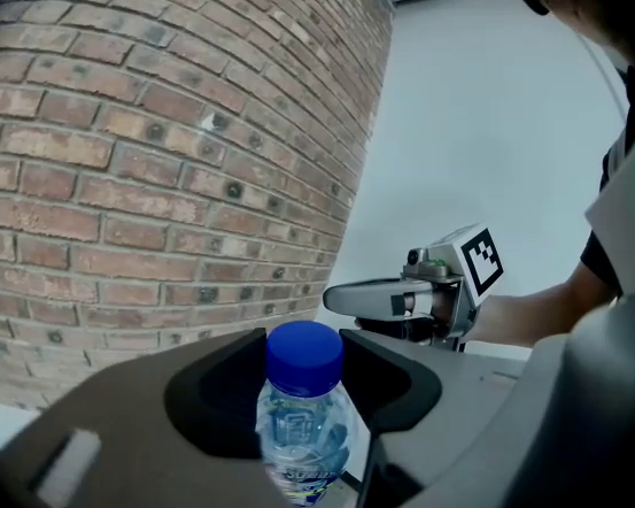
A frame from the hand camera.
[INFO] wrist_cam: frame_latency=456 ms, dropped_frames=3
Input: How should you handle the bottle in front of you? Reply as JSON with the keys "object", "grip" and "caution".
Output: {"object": "clear plastic bottle with a blue lid", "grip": "close gently around the body and keep it upright", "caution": "squeezing too hard could crush the thin plastic"}
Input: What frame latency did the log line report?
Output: The log line reported a frame latency of 456 ms.
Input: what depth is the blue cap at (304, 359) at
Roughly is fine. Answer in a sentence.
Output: Its depth is about 75 mm.
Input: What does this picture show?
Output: A clear bottle with a blue lid sits between dark gripper pads, with a brick wall on the left and a person's arm beside a device bearing a black-and-white square marker on the right.
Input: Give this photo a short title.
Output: Bottle Between Gripper Jaws
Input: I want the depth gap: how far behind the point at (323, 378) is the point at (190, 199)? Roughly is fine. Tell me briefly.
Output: Roughly 184 mm.
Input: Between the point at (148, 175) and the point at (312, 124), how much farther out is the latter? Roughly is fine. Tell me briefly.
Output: About 203 mm further away.
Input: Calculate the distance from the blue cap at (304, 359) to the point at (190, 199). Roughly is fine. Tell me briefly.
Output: About 325 mm apart.
